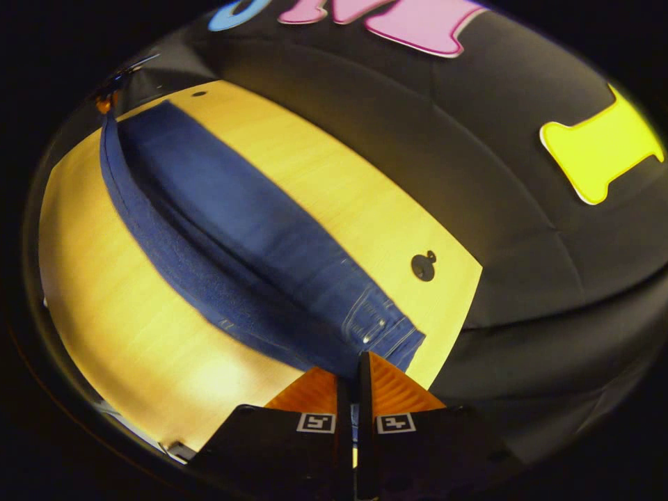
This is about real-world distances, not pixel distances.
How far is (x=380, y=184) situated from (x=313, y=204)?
0.160 metres

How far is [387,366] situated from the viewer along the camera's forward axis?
111 mm

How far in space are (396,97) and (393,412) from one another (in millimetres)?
401

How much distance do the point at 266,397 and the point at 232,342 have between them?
8.8cm

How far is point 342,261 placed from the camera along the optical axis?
1.028 feet

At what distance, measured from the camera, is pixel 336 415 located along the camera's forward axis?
0.061 metres

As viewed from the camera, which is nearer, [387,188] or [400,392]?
[400,392]

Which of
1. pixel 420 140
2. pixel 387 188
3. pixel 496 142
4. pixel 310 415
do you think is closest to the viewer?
pixel 310 415

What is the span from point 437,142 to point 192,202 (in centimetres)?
39.3

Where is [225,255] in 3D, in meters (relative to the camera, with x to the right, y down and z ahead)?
(-0.144, 0.007, 0.268)

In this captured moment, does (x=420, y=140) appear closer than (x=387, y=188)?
Yes

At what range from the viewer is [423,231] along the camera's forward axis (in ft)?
1.339

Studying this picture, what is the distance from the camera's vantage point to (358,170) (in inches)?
16.70

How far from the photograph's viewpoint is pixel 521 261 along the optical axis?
13.87 inches

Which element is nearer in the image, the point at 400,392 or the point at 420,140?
the point at 400,392

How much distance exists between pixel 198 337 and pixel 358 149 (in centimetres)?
45.4

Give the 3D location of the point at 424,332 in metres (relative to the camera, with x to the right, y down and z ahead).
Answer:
(0.140, 0.148, 0.308)

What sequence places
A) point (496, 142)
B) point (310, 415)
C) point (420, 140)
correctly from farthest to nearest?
point (420, 140) → point (496, 142) → point (310, 415)

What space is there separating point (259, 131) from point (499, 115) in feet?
1.450

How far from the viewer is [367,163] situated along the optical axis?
17.28 inches

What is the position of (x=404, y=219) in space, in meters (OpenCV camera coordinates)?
(0.134, -0.068, 0.404)

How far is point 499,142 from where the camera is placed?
0.722 feet

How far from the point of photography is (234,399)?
0.625 feet
